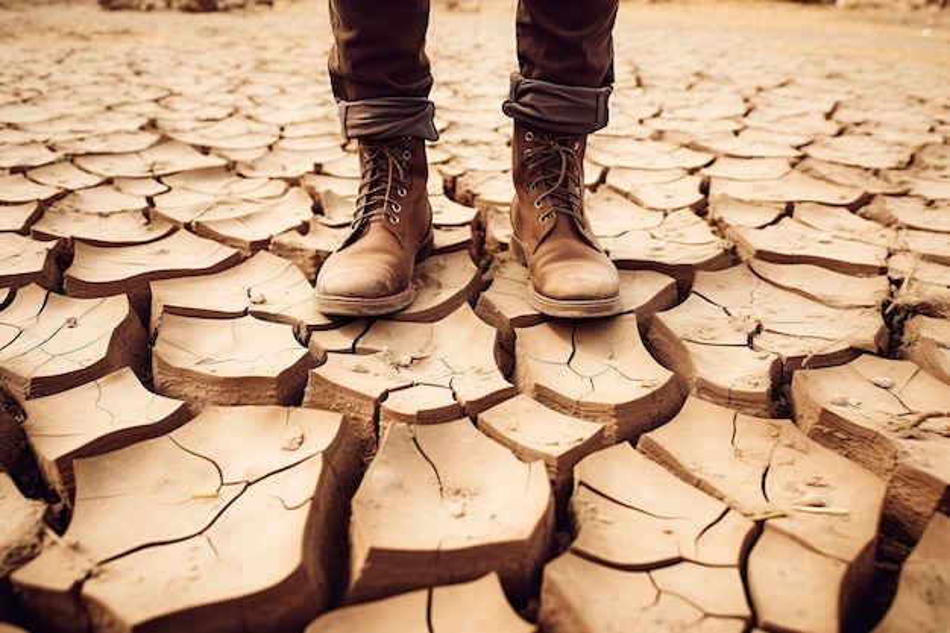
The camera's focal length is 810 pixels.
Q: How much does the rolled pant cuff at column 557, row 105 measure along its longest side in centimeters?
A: 12.1
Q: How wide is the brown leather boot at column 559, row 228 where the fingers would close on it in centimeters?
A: 9.6
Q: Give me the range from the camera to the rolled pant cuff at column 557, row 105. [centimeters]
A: 96.3
